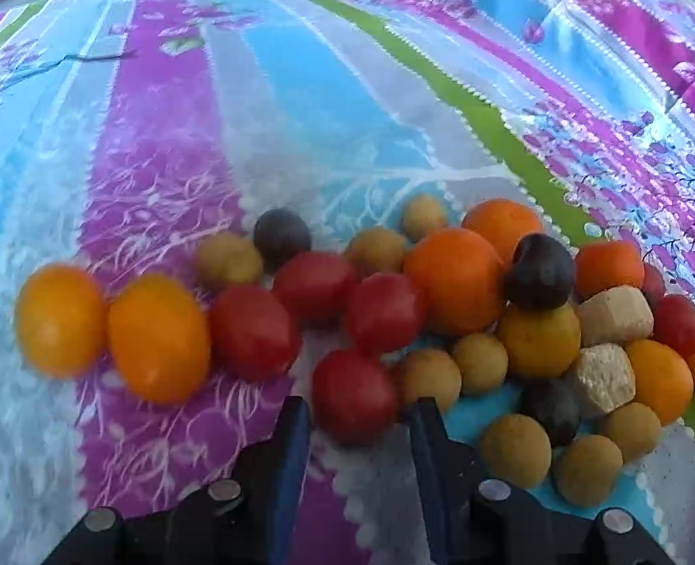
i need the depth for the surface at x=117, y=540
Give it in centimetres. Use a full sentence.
Measured from the camera, the surface at x=117, y=540 is 5.8cm away.
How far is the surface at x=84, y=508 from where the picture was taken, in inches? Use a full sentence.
The surface at x=84, y=508 appears at a camera distance of 3.3in.
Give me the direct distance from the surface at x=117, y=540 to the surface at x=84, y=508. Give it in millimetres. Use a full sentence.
A straight line from the surface at x=117, y=540 to the surface at x=84, y=508 would be 43mm long.
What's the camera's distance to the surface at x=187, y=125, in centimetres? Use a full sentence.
Along the camera's viewing axis, the surface at x=187, y=125 is 21.6cm out.
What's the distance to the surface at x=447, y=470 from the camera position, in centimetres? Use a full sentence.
The surface at x=447, y=470 sits 7.9cm from the camera.
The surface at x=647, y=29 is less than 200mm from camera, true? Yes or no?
no
